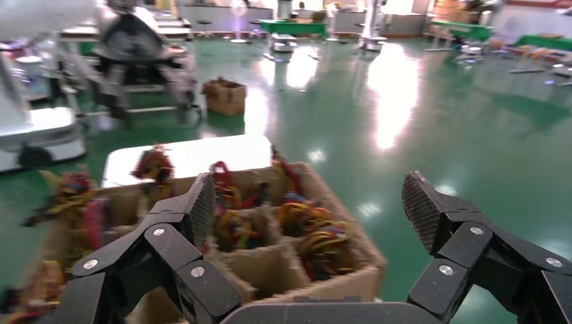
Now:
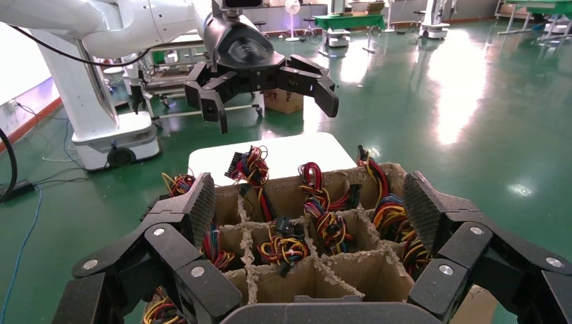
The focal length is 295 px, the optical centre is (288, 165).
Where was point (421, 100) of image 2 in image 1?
[360, 106]
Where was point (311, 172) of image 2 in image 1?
[219, 171]
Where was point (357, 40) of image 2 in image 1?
[303, 47]
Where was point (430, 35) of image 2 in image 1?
[368, 47]
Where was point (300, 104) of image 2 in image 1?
[242, 106]
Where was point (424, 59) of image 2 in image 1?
[363, 69]
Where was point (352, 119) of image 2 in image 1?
[295, 122]
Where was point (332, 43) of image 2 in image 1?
[278, 48]
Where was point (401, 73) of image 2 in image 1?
[342, 80]
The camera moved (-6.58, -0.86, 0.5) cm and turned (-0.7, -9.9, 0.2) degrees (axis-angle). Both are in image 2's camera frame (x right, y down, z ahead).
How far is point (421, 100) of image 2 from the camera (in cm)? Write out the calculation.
Match in image 1: (360, 106)
Lens distortion: small
Corrected for the turn = (360, 106) rotated by (0.7, 9.9, -0.2) degrees = (417, 98)
Disparity in x = 417 - 421 = -4 px, too small to triangulate
Depth by eye ≈ 336.0 cm
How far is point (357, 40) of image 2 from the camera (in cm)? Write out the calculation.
Match in image 1: (303, 47)
Lens distortion: small
Corrected for the turn = (303, 47) rotated by (0.7, 9.9, -0.2) degrees = (355, 40)
Disparity in x = 355 - 357 = -2 px, too small to triangulate
Depth by eye ≈ 602.0 cm
